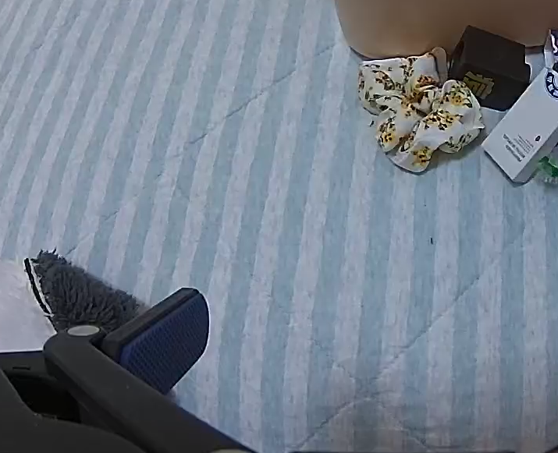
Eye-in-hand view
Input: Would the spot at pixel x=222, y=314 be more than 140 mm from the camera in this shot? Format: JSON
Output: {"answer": true}
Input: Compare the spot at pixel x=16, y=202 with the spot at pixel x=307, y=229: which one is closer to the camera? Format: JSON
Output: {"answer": "spot at pixel x=307, y=229"}
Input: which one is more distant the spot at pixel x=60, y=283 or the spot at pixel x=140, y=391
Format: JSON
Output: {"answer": "spot at pixel x=60, y=283"}
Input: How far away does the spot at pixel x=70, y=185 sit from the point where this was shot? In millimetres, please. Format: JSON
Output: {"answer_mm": 376}
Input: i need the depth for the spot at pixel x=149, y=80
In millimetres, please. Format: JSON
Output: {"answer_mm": 400}
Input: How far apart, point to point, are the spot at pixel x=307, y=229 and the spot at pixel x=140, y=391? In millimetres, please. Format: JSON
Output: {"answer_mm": 248}
